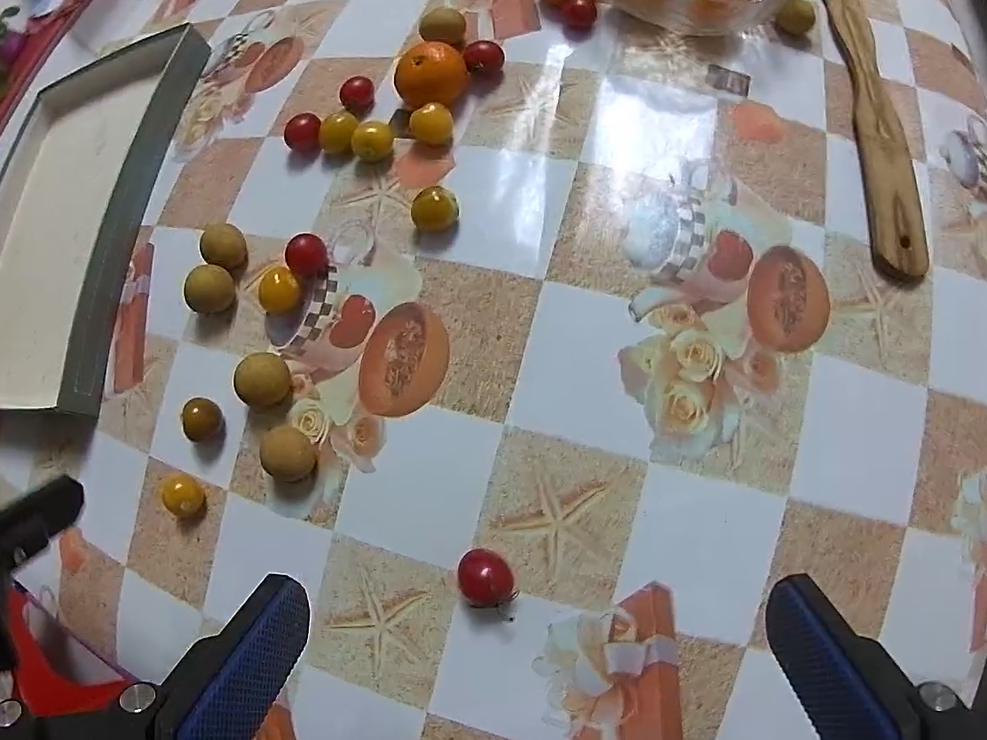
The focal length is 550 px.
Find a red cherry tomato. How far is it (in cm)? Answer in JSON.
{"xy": [486, 581], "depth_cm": 20.6}
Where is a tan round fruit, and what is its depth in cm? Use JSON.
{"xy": [260, 377], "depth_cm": 22.2}
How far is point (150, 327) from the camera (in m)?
0.258
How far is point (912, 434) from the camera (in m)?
0.208
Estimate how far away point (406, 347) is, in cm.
24.0
